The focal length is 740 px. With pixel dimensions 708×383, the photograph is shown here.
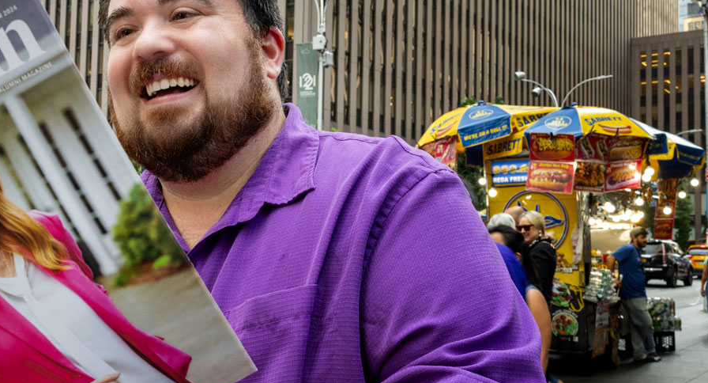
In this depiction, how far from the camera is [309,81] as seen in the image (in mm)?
13146

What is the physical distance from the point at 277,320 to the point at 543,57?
76111 millimetres

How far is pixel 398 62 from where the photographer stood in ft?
171

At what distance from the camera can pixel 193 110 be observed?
1.21 meters

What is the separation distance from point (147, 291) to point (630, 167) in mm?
11789

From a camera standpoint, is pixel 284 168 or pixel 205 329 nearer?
pixel 205 329

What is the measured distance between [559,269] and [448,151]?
2.42 meters

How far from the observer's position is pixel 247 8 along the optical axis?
4.48 ft

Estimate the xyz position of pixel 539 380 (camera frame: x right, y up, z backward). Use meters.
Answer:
(0.25, -0.25, -1.00)

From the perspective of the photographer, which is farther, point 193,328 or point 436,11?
point 436,11

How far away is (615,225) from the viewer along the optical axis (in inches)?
1407

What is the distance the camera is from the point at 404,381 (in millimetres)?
999

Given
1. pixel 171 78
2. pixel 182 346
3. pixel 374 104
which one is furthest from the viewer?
pixel 374 104

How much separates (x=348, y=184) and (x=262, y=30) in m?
0.44

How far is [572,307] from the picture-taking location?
9.77 m

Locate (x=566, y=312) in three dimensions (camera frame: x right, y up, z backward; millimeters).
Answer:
(2750, -1573, -9731)

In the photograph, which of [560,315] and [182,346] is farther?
[560,315]

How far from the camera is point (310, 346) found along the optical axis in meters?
1.10

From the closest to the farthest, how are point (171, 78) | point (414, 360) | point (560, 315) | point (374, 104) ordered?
point (414, 360), point (171, 78), point (560, 315), point (374, 104)

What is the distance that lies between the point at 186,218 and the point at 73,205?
0.54 metres

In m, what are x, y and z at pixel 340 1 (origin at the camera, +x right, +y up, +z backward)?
(-0.83, 11.68, -45.52)

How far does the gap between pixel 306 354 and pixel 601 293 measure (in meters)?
10.1

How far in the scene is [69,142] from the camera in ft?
2.67
